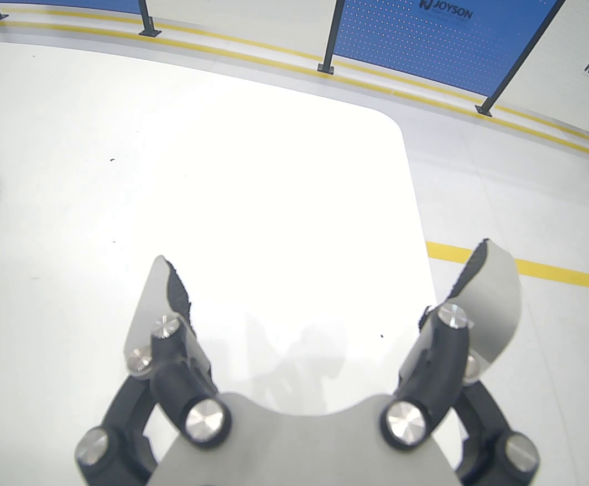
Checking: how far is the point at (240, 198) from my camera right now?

The point at (240, 198) sits about 11.1in away.

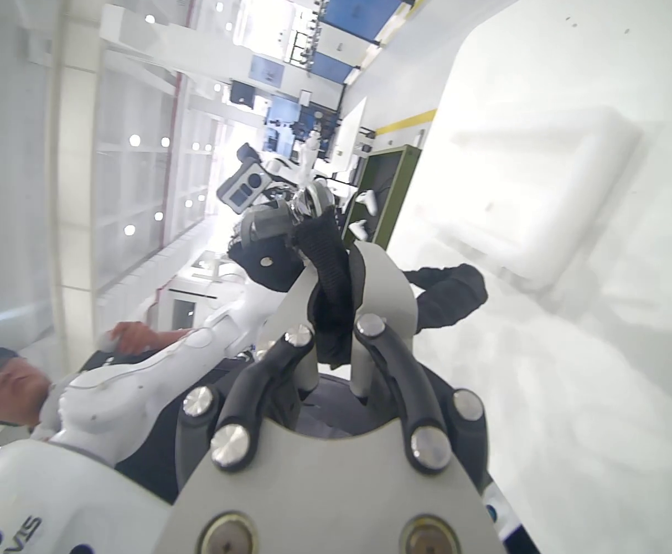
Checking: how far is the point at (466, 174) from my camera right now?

The point at (466, 174) sits about 15.8in away.

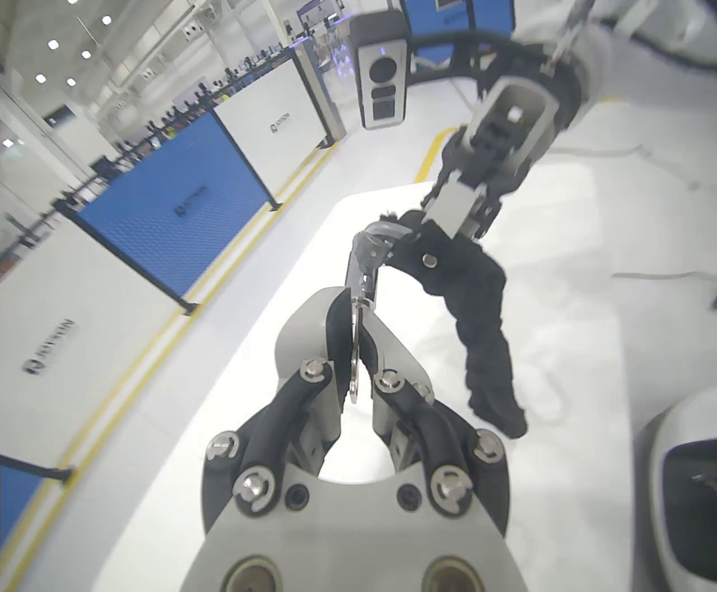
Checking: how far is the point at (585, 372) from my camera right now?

The point at (585, 372) sits about 11.1in away.

